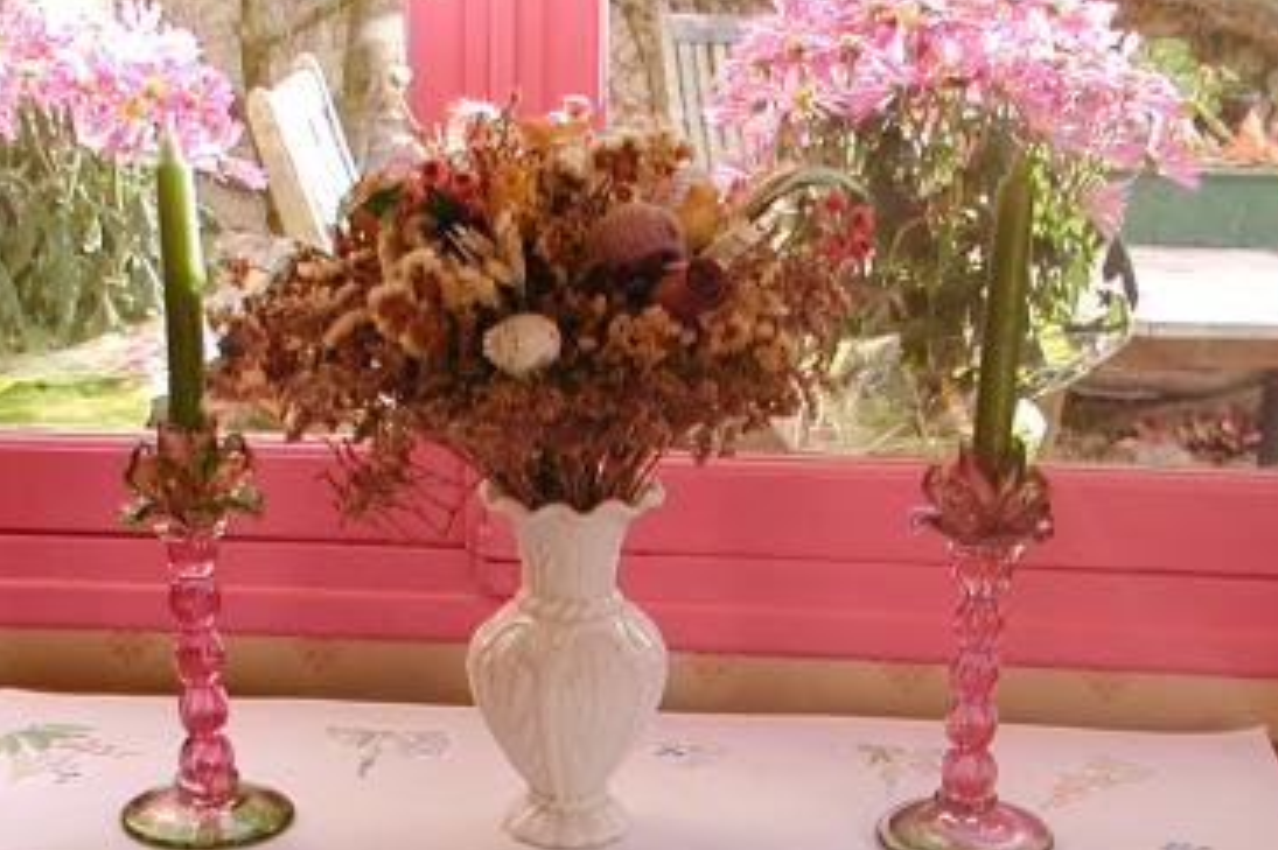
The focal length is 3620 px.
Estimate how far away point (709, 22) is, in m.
2.216
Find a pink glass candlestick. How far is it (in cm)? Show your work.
Location: (197, 648)
Endpoints: (180, 428), (208, 848)
Span in the image = sqrt((208 - 180)**2 + (848 - 428)**2) = 421 px
Actual span ~ 24.3 cm
Distance = focal length * actual span / span in the image = 3620 * 24.3 / 421 = 208.9 cm
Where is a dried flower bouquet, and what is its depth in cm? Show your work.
Location: (540, 309)
Endpoints: (218, 365), (835, 274)
Span in the image = sqrt((835 - 218)**2 + (365 - 274)**2) = 624 px
Actual span ~ 32.4 cm
Distance = focal length * actual span / span in the image = 3620 * 32.4 / 624 = 188.0 cm
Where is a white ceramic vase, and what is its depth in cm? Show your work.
Location: (568, 669)
Endpoints: (565, 848), (568, 508)
Span in the image = sqrt((568 - 565)**2 + (848 - 508)**2) = 340 px
Actual span ~ 19.0 cm
Distance = focal length * actual span / span in the image = 3620 * 19.0 / 340 = 202.3 cm
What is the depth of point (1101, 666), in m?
2.293
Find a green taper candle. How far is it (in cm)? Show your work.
Location: (1003, 320)
Endpoints: (992, 473), (1020, 152)
Span in the image = sqrt((1020 - 992)**2 + (473 - 152)**2) = 322 px
Actual span ~ 17.6 cm
Distance = focal length * actual span / span in the image = 3620 * 17.6 / 322 = 197.9 cm
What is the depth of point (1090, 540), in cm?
227.5
